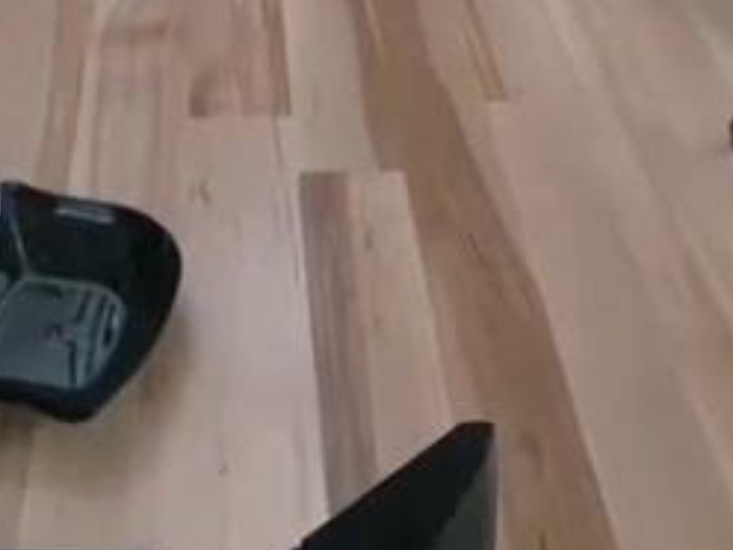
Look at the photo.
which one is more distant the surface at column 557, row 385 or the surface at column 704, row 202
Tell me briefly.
the surface at column 704, row 202
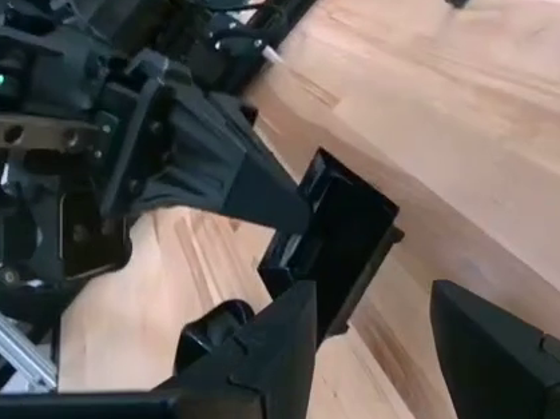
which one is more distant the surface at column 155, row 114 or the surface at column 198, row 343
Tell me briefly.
the surface at column 198, row 343
